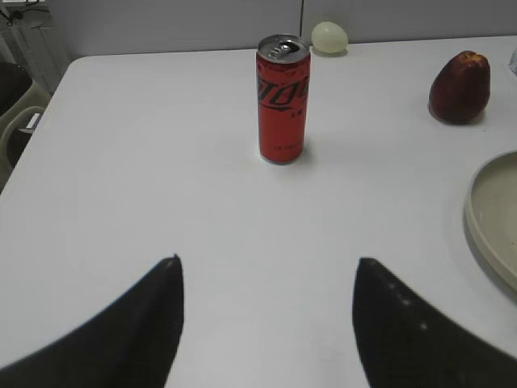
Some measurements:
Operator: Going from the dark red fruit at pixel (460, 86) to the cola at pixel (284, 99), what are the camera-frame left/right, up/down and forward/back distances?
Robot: Left by 0.217 metres, down by 0.032 metres, back by 0.084 metres
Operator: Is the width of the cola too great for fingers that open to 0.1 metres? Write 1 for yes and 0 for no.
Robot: 0
